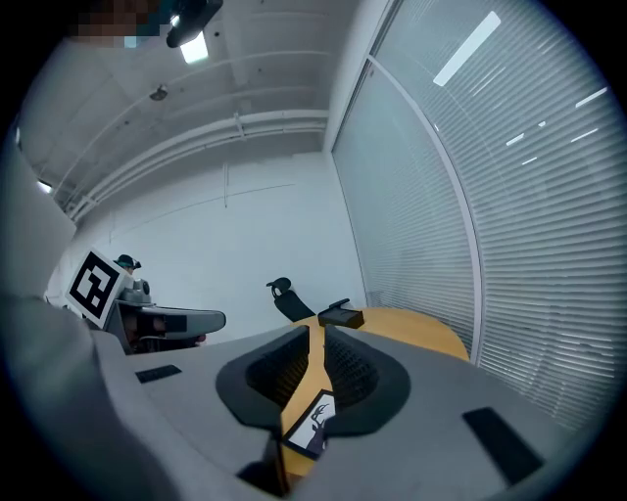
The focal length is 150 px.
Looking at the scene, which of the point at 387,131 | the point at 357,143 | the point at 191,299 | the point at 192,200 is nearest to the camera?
the point at 387,131

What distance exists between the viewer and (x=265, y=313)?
171.4 centimetres

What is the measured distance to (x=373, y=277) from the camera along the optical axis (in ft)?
4.53

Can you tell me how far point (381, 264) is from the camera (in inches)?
48.23

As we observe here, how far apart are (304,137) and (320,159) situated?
21.69 inches

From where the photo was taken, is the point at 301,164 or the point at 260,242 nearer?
the point at 260,242

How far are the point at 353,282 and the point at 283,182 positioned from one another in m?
1.64

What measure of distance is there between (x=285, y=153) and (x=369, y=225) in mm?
1744

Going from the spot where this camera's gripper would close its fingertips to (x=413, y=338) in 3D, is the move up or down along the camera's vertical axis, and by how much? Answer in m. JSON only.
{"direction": "down", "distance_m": 0.349}

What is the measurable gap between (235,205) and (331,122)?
1.67m

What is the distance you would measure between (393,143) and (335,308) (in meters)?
1.21

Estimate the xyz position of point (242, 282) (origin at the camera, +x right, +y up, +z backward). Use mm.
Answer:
(-905, -406, -1729)

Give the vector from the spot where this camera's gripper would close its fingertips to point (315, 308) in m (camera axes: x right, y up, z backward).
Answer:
(0.023, -0.683, -1.673)

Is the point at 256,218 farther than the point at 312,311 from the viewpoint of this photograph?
Yes

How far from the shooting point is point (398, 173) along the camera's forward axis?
0.82m

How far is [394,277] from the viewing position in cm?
107.3

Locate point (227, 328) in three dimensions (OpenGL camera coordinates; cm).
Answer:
(-113.0, -102.1, -163.5)

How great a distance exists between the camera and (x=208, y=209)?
179.5 centimetres

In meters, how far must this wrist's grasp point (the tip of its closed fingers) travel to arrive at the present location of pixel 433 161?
0.90

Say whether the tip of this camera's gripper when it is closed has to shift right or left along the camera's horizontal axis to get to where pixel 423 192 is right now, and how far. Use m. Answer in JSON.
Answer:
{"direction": "right", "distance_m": 0.604}

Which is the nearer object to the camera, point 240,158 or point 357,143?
point 357,143

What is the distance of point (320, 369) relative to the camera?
0.49m

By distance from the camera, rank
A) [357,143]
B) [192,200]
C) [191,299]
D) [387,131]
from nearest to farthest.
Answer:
1. [387,131]
2. [357,143]
3. [191,299]
4. [192,200]

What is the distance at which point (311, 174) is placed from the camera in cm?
199.4

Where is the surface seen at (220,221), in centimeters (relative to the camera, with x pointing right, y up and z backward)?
(-126.9, 38.6, -179.4)

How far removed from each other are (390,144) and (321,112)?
1.35m

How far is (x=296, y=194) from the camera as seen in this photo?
1.93m
